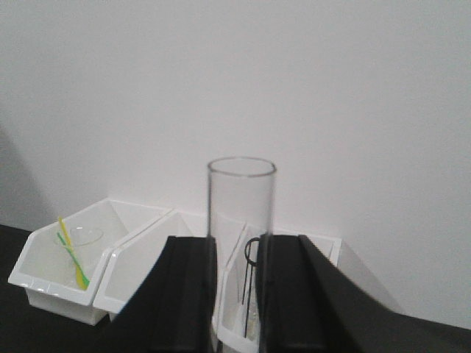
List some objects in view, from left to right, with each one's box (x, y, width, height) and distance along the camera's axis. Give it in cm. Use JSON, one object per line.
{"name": "white plastic bin", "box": [8, 199, 162, 126], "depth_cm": 59.8}
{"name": "clear plastic cup", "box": [54, 227, 50, 58], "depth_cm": 64.1}
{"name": "yellow plastic spoon", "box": [57, 217, 33, 73], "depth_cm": 62.8}
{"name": "white plastic bin", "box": [93, 211, 114, 108], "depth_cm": 56.8}
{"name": "white plastic bin", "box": [213, 227, 128, 126], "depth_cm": 12.8}

